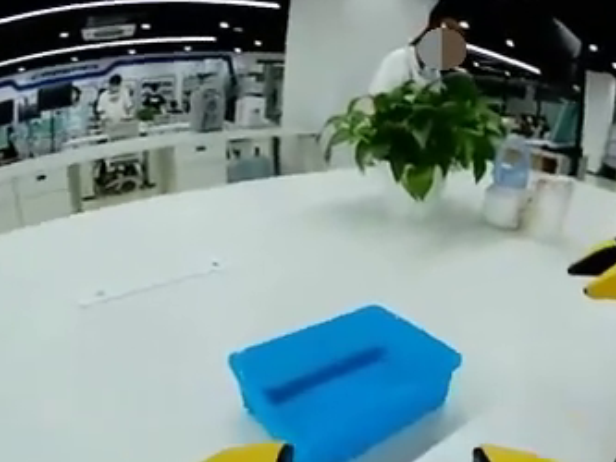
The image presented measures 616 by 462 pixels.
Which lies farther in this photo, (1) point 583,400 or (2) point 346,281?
(2) point 346,281

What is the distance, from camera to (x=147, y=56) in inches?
198.16

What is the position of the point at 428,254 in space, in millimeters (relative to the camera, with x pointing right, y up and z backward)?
(207, -40, -649)

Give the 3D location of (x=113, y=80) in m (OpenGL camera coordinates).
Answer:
(-2.975, 2.218, -4.973)

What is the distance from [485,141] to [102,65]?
5.921 metres

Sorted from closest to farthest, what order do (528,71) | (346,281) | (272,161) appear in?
(346,281) → (272,161) → (528,71)

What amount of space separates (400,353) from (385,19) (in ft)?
10.923

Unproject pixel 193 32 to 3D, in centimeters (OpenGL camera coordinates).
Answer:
(-183.5, 293.7, -511.7)

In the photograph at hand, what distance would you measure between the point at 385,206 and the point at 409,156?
0.215 m

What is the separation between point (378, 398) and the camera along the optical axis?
323 millimetres

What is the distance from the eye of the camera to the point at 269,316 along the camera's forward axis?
0.469 meters

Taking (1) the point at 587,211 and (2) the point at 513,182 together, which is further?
(1) the point at 587,211

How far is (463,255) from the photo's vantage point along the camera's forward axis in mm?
639

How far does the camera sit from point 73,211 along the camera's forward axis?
7.695 feet

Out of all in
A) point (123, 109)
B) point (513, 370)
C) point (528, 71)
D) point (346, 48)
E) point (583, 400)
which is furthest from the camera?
point (123, 109)

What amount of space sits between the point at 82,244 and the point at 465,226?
827mm

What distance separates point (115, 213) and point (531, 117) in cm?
532.2

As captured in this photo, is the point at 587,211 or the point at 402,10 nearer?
the point at 587,211

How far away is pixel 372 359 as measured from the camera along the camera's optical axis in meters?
0.377

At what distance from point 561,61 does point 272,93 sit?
4296 millimetres

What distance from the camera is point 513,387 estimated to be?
12.53 inches

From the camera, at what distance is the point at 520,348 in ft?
1.240

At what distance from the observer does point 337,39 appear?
2942mm
